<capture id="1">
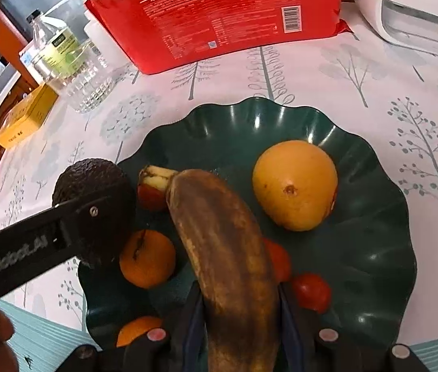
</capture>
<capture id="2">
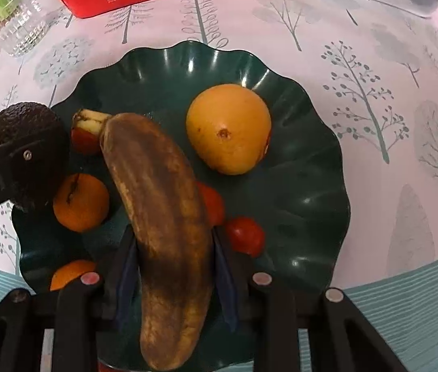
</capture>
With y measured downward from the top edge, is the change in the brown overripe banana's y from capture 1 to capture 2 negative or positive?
Negative.
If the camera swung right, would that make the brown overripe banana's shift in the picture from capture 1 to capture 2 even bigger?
Yes.
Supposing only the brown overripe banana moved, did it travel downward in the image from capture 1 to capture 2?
No.
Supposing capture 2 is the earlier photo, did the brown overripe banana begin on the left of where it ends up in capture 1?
Yes.
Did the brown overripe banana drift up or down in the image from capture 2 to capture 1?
Down.
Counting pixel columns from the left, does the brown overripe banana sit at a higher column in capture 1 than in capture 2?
Yes.
